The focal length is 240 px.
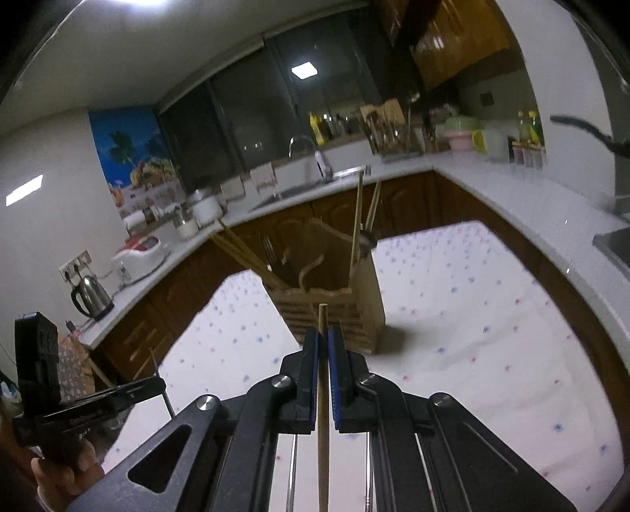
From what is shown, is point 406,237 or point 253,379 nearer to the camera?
point 253,379

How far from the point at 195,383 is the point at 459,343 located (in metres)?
0.447

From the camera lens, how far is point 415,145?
4.657 feet

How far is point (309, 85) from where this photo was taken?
154.1 cm

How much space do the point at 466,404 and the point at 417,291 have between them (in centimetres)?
23.1

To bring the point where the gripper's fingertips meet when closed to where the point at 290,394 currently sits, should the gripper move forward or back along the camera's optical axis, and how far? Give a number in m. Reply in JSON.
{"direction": "back", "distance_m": 0.058}

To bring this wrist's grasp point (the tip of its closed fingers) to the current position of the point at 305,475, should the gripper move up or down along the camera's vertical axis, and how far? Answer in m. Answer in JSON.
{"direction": "down", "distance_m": 0.190}

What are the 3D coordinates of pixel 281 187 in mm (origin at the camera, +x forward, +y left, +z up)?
(1857, 308, 665)

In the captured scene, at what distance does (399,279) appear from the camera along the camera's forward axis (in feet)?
1.499

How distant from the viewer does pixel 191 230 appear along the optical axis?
1598mm

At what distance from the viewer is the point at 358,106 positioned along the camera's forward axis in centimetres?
155.1

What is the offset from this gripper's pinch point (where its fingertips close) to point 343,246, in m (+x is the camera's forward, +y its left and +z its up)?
(0.193, -0.031, 0.068)

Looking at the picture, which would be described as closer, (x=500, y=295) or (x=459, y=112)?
(x=500, y=295)

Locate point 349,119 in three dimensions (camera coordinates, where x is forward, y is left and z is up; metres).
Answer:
(1.591, -0.221, 1.151)

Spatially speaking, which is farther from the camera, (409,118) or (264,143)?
(264,143)

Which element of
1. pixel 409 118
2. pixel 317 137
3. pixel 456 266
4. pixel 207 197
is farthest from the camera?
pixel 207 197

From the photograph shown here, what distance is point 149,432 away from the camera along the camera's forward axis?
28.1 centimetres

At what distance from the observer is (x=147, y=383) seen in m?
0.162

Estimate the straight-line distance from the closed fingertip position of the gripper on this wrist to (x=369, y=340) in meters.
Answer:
0.205

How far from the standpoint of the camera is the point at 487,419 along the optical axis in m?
0.176

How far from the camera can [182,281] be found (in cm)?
122.3

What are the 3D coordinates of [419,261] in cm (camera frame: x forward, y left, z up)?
(48.3, -20.9, 1.9)

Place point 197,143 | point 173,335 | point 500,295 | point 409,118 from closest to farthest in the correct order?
point 500,295
point 173,335
point 409,118
point 197,143

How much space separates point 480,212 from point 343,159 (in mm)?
1248

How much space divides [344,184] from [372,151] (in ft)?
1.375

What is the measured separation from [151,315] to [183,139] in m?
1.890

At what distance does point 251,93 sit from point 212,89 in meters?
0.426
